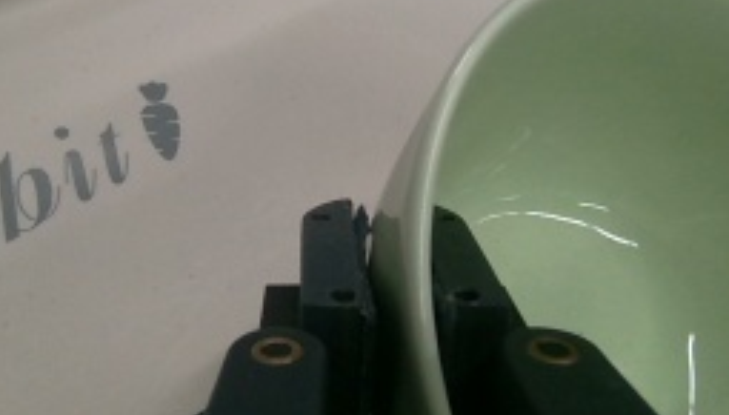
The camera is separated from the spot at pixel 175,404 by 11 centimetres.
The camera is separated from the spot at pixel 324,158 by 15 centimetres.
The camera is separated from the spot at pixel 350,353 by 8 centimetres.
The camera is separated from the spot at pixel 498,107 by 11 centimetres.
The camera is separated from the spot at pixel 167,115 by 14 centimetres.
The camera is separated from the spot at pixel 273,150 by 15 centimetres.
